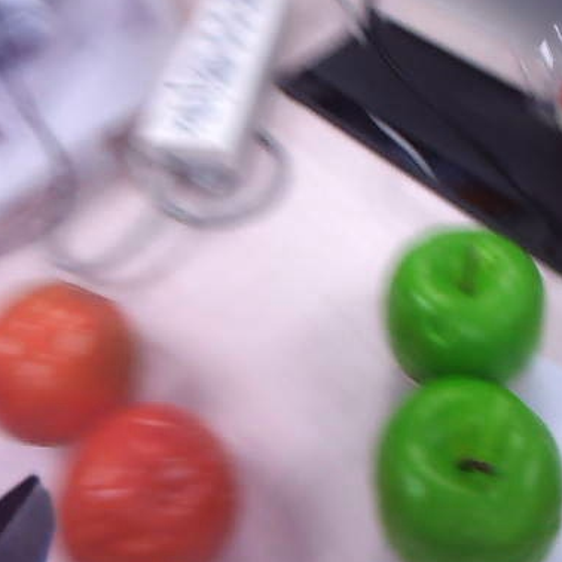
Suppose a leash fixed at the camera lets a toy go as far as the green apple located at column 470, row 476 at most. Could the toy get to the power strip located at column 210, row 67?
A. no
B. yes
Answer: A
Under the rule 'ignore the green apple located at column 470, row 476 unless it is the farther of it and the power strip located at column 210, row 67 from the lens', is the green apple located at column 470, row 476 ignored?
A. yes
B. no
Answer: A
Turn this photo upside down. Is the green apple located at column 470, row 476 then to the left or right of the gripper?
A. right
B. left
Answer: B
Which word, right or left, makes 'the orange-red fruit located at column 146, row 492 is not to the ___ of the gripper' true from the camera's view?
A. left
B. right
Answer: B
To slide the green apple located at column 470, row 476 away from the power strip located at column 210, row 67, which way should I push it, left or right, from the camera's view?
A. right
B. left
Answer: A
